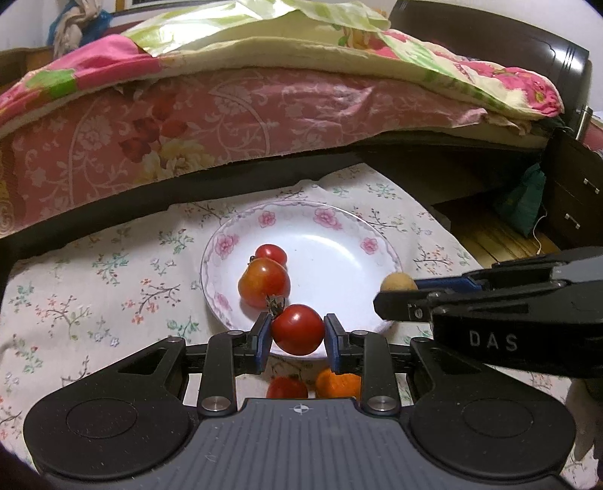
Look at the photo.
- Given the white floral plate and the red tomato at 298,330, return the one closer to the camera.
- The red tomato.
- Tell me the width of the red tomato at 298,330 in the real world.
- Around 26 mm, I'd say.
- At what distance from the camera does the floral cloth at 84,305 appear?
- 217 mm from the camera.
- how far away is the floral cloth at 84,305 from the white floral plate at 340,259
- They're about 272 mm apart.
